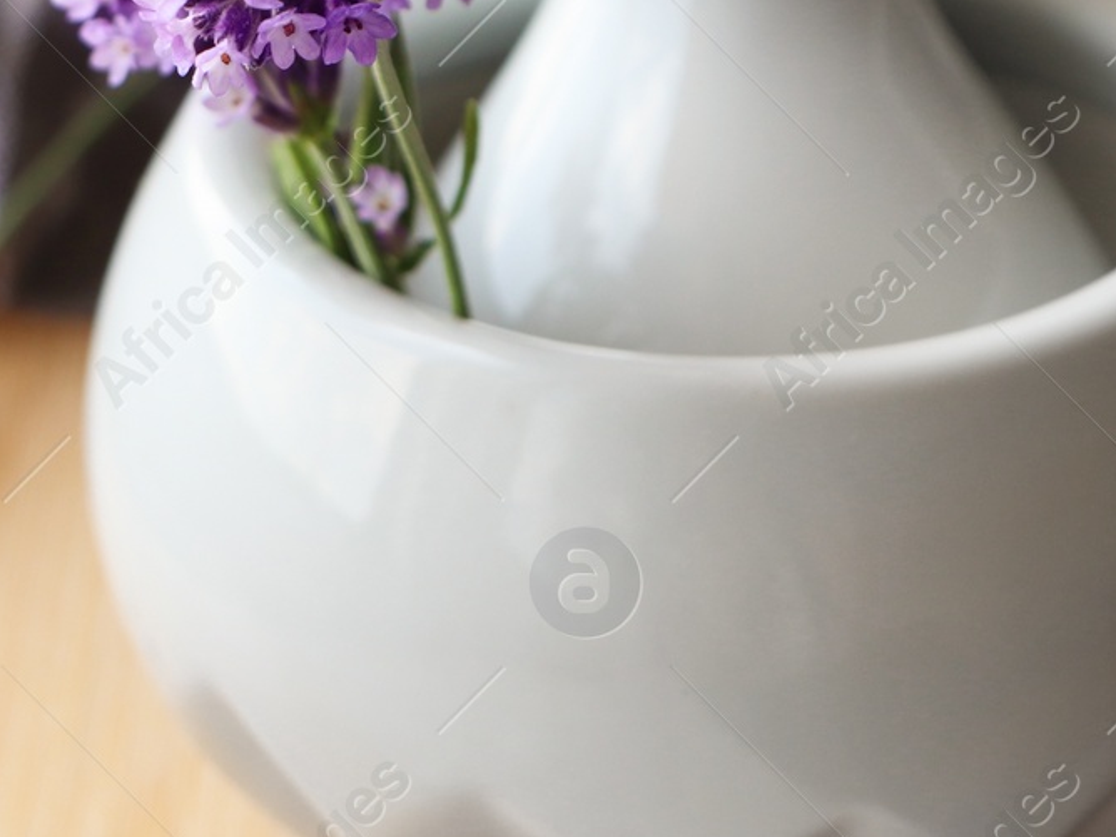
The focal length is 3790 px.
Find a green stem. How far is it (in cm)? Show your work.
Position in the image: (420, 164)
Edge pixels: (385, 45), (465, 316)
Apparent size = sqrt((465 - 385)**2 + (316 - 45)**2) = 283 px
True size ~ 2.1 cm
Distance = focal length * true size / apparent size = 3790 * 2.1 / 283 = 28.1 cm
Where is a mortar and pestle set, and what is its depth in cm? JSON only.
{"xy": [760, 343], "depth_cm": 30.0}
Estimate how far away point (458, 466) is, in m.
0.28
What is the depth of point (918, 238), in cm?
30.1
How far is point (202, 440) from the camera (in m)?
0.30
